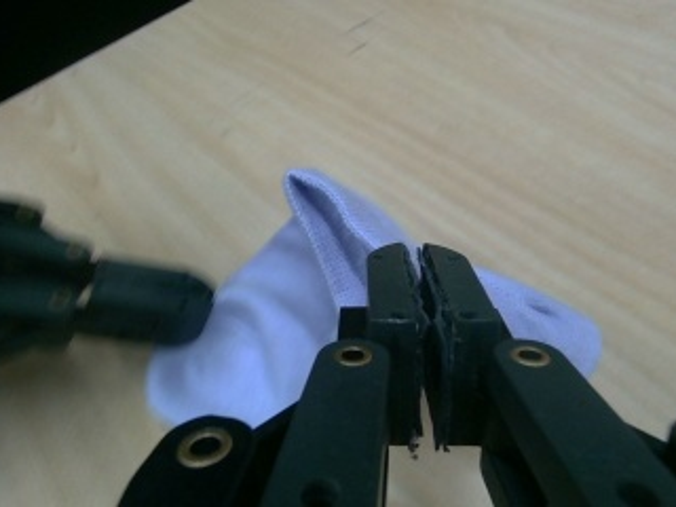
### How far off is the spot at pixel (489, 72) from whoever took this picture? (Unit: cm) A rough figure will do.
25 cm or so.

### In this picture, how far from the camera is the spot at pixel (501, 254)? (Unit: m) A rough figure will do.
That's 0.18 m.

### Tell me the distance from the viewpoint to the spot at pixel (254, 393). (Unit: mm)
Its depth is about 163 mm.

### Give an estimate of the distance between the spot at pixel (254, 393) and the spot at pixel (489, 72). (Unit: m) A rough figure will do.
Straight line: 0.20 m.

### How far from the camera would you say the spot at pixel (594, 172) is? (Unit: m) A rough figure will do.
0.19 m.

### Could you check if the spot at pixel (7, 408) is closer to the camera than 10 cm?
no

